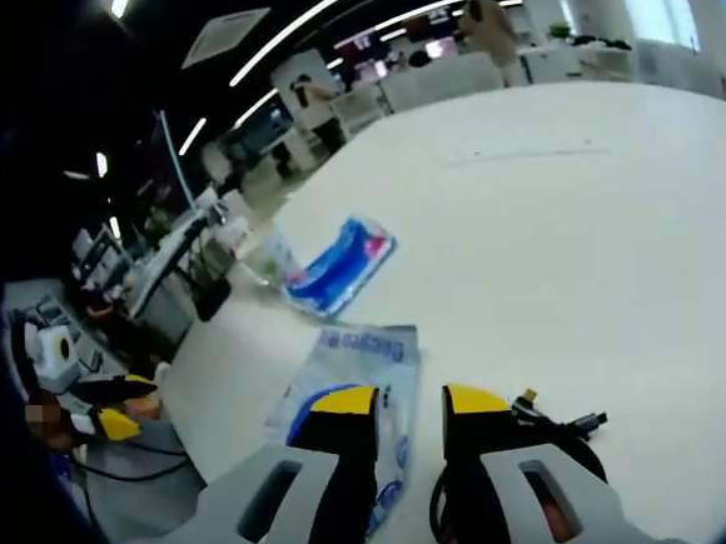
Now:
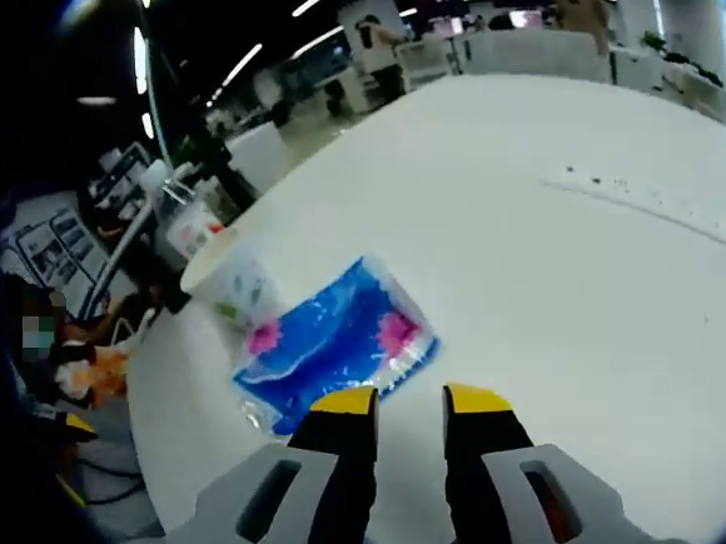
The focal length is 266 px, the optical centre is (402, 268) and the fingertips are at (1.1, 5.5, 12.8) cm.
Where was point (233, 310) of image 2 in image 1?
[275, 266]
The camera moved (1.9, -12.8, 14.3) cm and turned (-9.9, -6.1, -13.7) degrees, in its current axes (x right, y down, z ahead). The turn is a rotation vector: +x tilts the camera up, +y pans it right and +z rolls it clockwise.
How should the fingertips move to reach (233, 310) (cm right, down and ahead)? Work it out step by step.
Same point in image 1: (275, 266)
Lens distortion: too large to triangulate
Estimated depth ≈ 18.7 cm
Right of the camera ≈ -14.1 cm
Down from the camera ≈ 3.5 cm
Offset = (right, down, depth) - fingertips = (-14.1, 3.5, 18.7) - (1.1, 5.5, 12.8) = (-15.2, -2.0, 5.9) cm
Would the fingertips close on that exact spot? no
